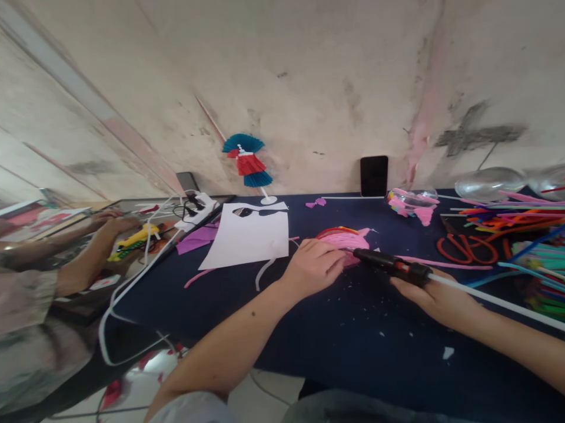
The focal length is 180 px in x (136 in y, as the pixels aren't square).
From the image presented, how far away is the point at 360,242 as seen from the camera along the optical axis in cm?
30.9

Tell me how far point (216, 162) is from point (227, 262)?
462mm

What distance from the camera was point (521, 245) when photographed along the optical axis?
0.263 metres

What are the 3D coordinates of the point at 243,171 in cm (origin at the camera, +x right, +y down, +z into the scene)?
(-11.4, -16.1, 57.9)

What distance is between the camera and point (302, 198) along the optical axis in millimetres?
650

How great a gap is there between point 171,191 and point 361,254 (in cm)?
94.3

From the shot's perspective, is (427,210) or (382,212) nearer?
(427,210)

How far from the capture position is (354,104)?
39.9 cm

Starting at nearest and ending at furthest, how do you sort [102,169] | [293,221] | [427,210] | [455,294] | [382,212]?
[455,294] → [427,210] → [382,212] → [293,221] → [102,169]

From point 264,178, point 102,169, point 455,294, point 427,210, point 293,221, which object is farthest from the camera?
point 102,169

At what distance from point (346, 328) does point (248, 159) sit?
55.2 cm

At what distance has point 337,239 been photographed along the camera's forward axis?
30.4 centimetres

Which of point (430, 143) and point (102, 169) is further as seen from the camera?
point (102, 169)

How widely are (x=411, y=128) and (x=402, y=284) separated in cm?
44.6

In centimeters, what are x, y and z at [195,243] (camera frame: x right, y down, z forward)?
(-25.1, 12.7, 57.8)

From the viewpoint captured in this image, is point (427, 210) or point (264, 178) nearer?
point (427, 210)

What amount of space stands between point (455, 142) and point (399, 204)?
9.47 inches

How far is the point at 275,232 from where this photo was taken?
50.7 cm

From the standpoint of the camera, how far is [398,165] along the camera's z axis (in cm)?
47.7

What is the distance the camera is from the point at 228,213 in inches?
24.43

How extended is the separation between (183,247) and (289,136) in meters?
0.520

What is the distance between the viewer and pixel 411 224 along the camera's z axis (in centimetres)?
40.1

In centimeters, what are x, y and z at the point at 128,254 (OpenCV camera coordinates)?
(-46.2, 17.3, 62.4)
